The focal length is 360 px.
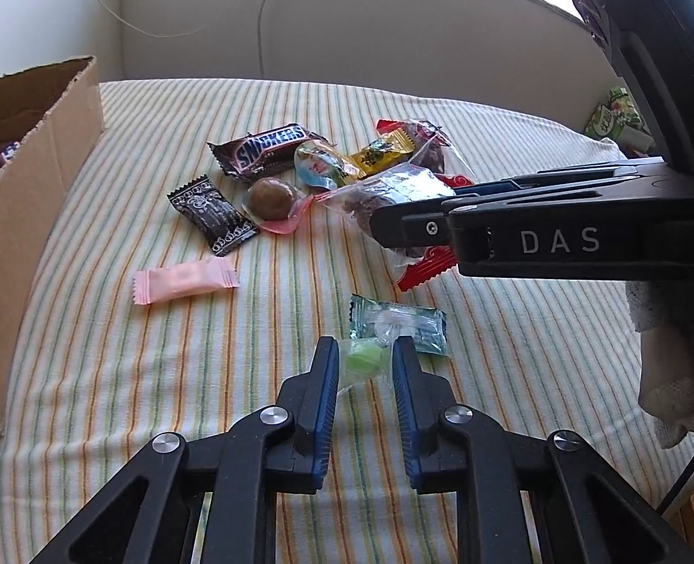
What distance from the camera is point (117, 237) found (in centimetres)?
16.1

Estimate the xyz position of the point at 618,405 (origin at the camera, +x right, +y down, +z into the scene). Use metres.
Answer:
(0.148, 0.072, 0.146)

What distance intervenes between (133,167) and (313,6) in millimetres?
518

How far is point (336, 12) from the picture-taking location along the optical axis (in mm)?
511

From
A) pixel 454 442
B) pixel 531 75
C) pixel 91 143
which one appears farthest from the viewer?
pixel 531 75

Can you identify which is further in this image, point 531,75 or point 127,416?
point 531,75

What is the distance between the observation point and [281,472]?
6.8 centimetres

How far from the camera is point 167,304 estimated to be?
14.2 cm

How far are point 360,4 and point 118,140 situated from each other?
1.728 ft

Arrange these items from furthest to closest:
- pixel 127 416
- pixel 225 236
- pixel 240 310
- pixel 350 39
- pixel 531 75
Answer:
pixel 531 75, pixel 350 39, pixel 225 236, pixel 240 310, pixel 127 416

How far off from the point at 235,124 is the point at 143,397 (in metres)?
0.210

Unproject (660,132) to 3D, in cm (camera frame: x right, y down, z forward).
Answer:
(8.7, -4.0, 6.3)

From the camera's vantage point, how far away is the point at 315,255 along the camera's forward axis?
0.180 metres

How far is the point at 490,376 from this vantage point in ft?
0.491

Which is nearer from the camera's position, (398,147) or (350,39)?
(398,147)

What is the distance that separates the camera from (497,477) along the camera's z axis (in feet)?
0.189

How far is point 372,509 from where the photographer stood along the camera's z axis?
10.7 cm

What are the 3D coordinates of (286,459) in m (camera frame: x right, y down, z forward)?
(-0.014, 0.039, 0.072)

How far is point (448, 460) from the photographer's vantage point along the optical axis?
7.0cm

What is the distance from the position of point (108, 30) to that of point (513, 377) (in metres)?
0.756

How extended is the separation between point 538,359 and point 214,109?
11.46 inches

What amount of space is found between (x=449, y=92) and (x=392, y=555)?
78.9 centimetres

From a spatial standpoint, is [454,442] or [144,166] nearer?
[454,442]
